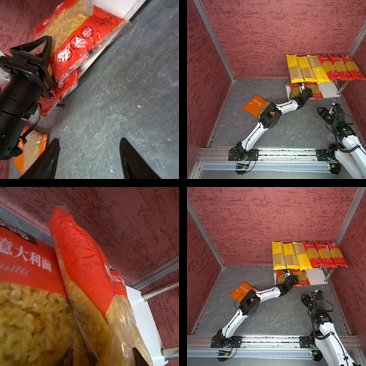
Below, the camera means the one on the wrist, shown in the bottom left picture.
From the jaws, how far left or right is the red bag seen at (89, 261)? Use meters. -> left by 0.010 meters
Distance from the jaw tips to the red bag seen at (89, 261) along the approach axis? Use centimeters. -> 4.7 centimeters
